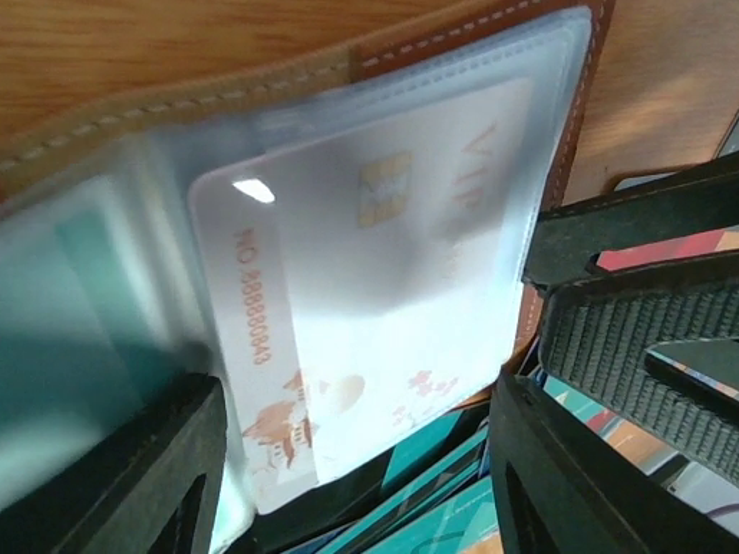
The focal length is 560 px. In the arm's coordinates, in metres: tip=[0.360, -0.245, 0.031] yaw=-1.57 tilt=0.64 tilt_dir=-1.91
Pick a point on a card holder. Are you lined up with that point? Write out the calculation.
Card holder: pixel (81, 267)
Spot straight below the gripper: (323, 361)
Error right in the image ≈ -0.031 m
Error up in the image ≈ 0.035 m
Image right, in the arm's axes = (cos(yaw), sin(yaw)) = (cos(-1.57), sin(-1.57)) = (0.001, -1.000)
Image up, in the arm's axes = (-sin(yaw), cos(yaw)) = (1.000, 0.001)
Move = error right × image right + error up × image up = -0.031 × (0.001, -1.000) + 0.035 × (1.000, 0.001) = (0.035, 0.031) m
Target = tip + move = (0.360, -0.245) + (0.035, 0.031) = (0.395, -0.214) m
Length of the move = √(0.035² + 0.031²) = 0.047 m
Lined up (within 0.02 m)? 0.047 ≥ 0.02, so no
